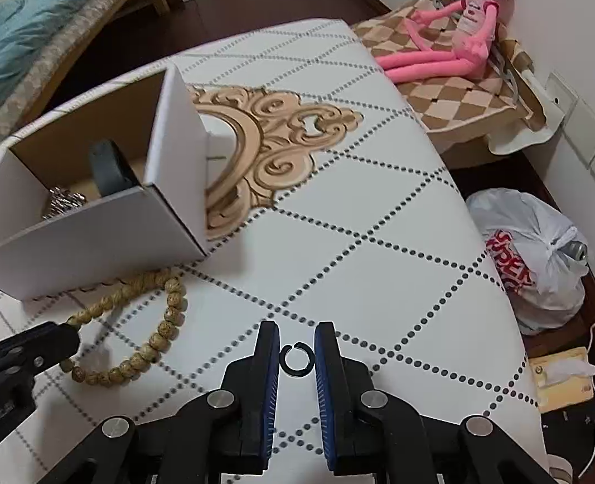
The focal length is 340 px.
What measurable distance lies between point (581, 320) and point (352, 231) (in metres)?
0.631

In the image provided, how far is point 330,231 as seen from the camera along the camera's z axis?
0.201m

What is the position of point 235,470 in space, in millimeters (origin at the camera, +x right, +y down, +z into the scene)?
(-14, 50, 63)

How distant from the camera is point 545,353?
0.497 metres

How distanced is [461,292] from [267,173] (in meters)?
0.146

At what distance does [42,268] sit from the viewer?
0.180 meters

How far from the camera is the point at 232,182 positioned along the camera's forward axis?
23.4cm

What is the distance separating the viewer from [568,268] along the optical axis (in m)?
0.437

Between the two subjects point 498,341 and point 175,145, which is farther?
point 175,145

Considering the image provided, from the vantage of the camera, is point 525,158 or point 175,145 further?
point 525,158

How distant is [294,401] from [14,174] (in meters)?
0.291

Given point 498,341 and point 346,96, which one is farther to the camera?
point 346,96

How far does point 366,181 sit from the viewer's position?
0.216 metres

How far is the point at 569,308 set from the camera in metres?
0.458

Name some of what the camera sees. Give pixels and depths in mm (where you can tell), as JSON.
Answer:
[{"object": "small black ring", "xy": [297, 359]}, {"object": "bracelet", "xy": [143, 329]}, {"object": "box", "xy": [92, 245], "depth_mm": 171}, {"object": "round table", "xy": [382, 228], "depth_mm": 197}, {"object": "plastic bag", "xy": [533, 256], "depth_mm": 429}, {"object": "pink plush toy", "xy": [460, 27], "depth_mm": 556}]

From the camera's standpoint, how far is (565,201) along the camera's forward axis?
0.539 m

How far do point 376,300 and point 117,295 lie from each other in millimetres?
159

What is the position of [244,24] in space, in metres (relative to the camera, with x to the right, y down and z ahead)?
(-0.251, -1.035, 1.395)
